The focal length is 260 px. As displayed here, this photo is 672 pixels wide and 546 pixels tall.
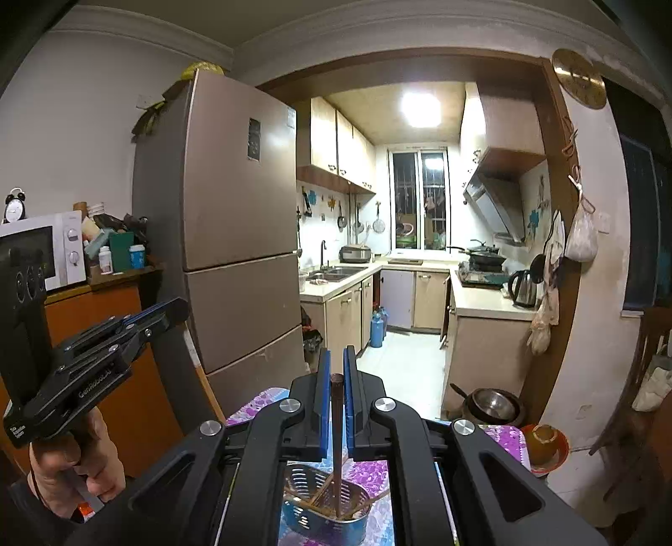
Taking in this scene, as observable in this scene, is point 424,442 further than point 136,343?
No

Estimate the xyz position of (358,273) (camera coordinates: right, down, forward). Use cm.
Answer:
(21.6, -11.7, 235.9)

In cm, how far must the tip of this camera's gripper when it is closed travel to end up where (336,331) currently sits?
171.0

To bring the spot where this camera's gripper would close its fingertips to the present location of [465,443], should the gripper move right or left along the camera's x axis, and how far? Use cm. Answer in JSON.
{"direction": "right", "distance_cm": 3.5}

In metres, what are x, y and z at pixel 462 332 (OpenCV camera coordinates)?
(0.707, 0.255, 1.300)

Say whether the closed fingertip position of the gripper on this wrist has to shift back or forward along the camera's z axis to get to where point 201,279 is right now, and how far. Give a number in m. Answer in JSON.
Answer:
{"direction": "forward", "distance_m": 0.601}

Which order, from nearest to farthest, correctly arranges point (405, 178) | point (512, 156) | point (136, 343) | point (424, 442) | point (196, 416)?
point (424, 442) → point (136, 343) → point (196, 416) → point (512, 156) → point (405, 178)

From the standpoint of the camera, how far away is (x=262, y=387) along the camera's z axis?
998 mm

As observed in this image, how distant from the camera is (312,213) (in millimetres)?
2513

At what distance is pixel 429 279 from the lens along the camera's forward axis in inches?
105.79

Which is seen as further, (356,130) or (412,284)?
(412,284)

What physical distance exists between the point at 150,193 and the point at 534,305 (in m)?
2.000

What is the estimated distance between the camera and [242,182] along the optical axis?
821 mm

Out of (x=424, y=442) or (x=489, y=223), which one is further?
(x=489, y=223)

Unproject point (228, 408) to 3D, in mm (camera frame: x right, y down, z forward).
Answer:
(-398, 456, 837)

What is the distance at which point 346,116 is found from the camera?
84.28 inches

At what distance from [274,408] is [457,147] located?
3.480m

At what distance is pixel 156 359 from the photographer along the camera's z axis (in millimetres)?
957

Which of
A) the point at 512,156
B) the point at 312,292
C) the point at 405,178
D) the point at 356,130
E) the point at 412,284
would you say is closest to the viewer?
the point at 512,156

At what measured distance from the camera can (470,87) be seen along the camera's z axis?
111.2 cm

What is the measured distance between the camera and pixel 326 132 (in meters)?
1.802

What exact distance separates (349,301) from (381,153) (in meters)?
2.194

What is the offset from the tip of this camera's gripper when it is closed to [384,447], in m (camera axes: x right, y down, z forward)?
(0.013, 0.010, -0.066)

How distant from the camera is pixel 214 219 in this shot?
748 millimetres

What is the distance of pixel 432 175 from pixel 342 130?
1472 millimetres

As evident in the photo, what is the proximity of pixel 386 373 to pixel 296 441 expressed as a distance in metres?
2.219

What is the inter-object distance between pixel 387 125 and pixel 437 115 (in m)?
0.588
